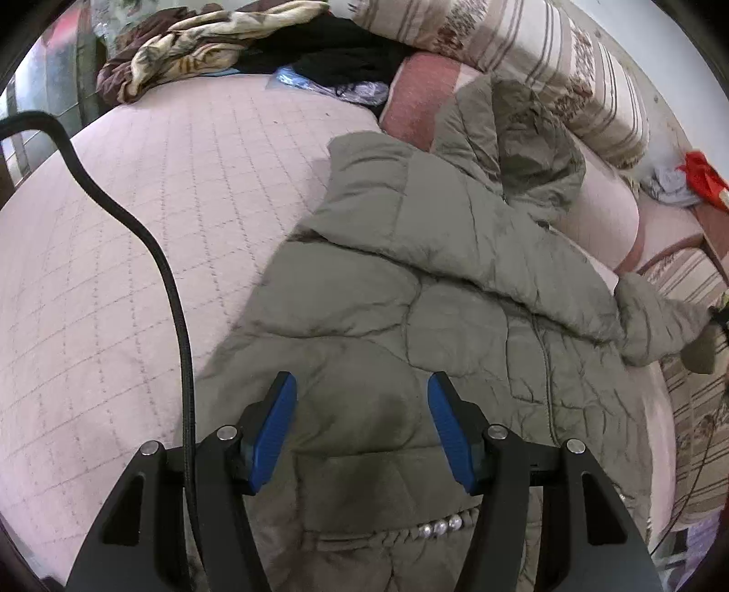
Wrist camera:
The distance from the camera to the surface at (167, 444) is 114 millimetres.
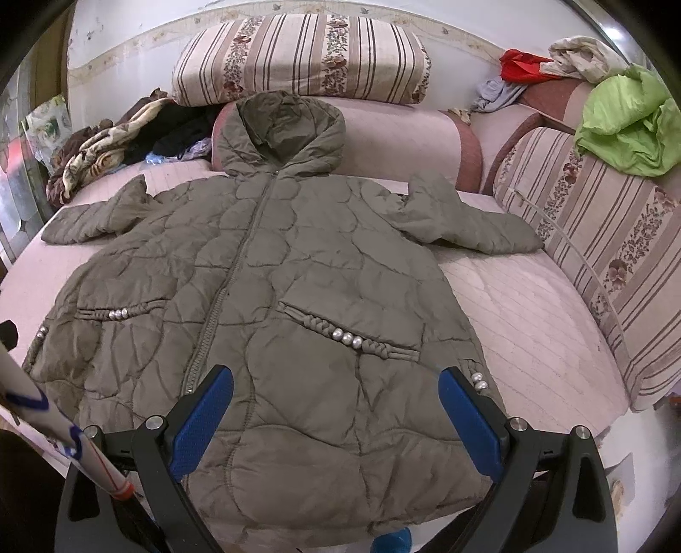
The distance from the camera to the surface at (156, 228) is 330 millimetres.
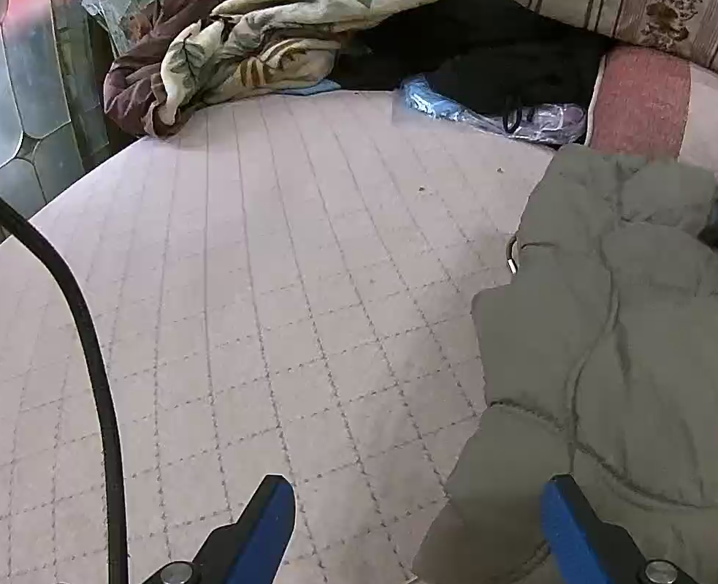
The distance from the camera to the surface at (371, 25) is 543 millimetres.
